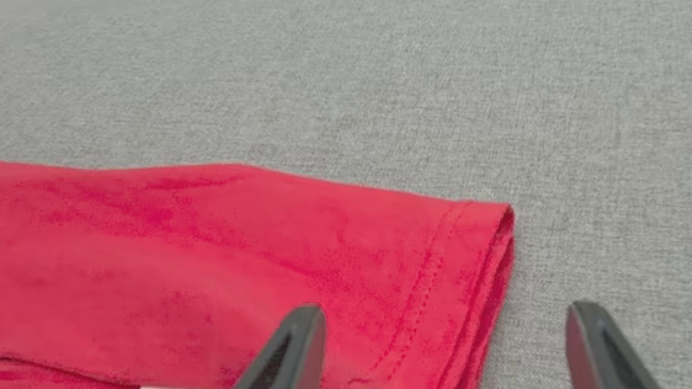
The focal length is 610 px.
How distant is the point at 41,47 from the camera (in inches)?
15.17

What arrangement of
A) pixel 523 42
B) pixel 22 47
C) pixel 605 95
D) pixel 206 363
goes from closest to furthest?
pixel 206 363 → pixel 605 95 → pixel 523 42 → pixel 22 47

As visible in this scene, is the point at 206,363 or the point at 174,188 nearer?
the point at 206,363

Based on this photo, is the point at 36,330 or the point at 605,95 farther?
the point at 605,95

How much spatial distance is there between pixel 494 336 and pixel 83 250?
13.0 centimetres

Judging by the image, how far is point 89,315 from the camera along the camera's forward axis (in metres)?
0.186

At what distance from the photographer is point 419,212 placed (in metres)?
0.178

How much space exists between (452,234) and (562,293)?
1.40 inches

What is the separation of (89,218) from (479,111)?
0.142 metres

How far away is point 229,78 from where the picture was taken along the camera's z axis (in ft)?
0.973

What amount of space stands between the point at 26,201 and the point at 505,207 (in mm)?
163

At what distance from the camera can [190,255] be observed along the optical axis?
191 mm

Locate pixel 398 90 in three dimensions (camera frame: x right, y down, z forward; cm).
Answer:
(2.2, -4.2, 25.5)

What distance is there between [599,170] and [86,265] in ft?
0.538

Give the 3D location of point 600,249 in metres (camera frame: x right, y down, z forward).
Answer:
(0.075, 0.016, 0.171)

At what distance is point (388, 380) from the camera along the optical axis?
144mm

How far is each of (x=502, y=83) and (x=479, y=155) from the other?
0.045 metres

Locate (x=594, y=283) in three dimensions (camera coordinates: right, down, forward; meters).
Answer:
(0.070, 0.025, 0.163)

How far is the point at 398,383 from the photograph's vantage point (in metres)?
0.144

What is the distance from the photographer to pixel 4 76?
1.188ft

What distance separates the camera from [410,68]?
266 mm

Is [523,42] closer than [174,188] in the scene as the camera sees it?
No

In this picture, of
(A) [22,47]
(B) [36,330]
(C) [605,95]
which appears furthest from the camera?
(A) [22,47]
